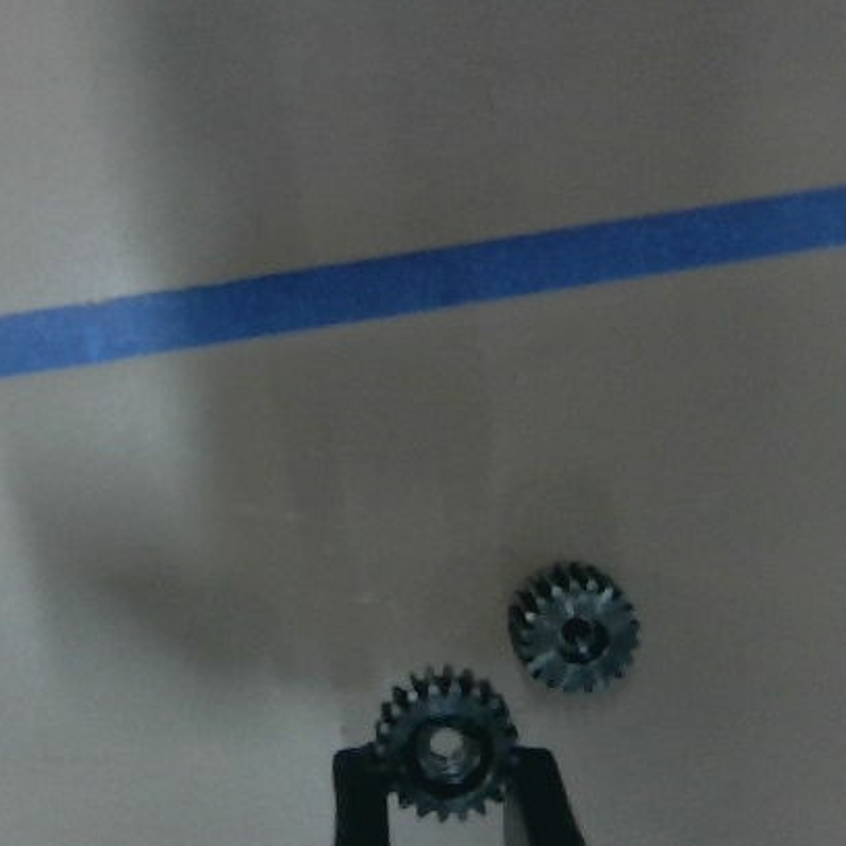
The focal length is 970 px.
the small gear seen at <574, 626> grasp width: 22 mm
